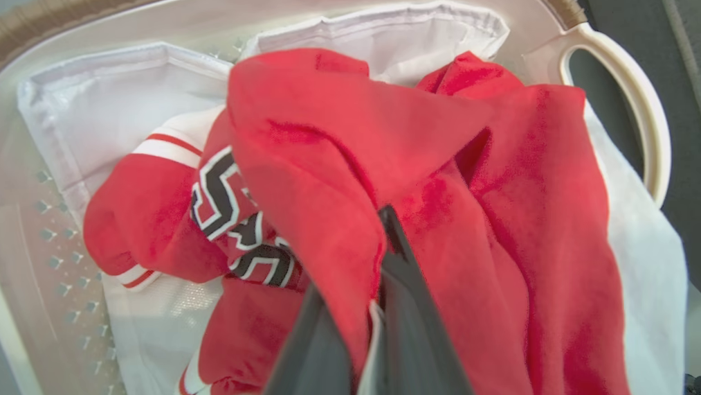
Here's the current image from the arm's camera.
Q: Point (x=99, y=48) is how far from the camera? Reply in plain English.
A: Looks like 13 centimetres.
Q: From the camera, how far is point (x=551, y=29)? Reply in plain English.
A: It's 18 centimetres away.
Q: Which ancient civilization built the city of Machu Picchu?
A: The Inca
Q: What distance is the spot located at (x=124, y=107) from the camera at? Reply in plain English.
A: Maybe 15 centimetres.
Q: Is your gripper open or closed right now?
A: Closed on red fabric
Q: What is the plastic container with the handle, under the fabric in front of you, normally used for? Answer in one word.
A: Laundry
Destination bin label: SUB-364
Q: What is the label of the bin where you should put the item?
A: SUB-364
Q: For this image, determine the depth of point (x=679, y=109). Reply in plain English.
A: That's 27 centimetres.
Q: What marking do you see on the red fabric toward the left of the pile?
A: It has black lettering or shapes outlined in white.
